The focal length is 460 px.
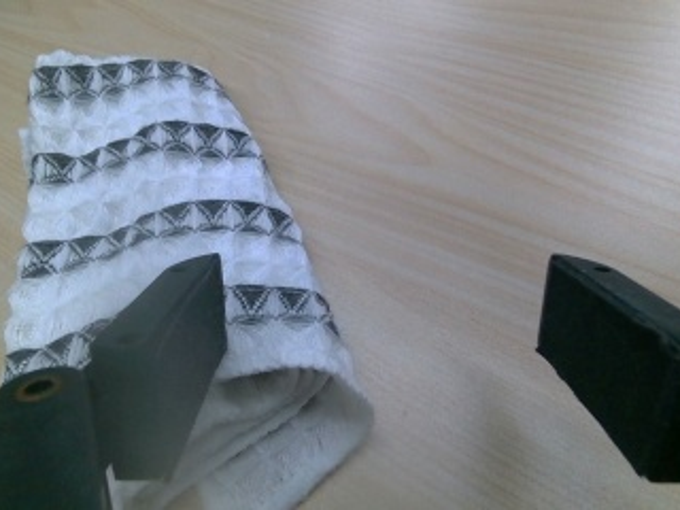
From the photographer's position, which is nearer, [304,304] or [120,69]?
[304,304]

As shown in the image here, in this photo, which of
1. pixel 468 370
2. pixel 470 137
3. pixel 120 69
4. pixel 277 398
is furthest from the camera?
pixel 120 69

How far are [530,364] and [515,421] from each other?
0.017 meters

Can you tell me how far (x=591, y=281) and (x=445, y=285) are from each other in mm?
65

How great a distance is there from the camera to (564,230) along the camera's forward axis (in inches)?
5.98

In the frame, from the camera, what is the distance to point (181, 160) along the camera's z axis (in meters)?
0.165

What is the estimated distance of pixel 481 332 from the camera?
0.134 meters

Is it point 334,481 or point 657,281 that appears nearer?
point 334,481

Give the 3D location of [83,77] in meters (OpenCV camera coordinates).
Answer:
(-0.111, -0.077, 0.199)

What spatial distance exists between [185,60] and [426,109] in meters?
0.116

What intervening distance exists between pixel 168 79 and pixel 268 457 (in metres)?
0.160

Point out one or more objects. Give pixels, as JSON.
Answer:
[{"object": "cloth", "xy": [156, 200]}]

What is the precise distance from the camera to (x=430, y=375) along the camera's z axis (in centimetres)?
12.8

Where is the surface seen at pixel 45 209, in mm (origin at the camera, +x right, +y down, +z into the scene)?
(-104, -16, 162)

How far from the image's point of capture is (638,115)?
18.1cm

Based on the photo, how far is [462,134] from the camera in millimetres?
179

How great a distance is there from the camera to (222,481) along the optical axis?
10.3 cm

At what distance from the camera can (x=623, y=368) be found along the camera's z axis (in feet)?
0.229
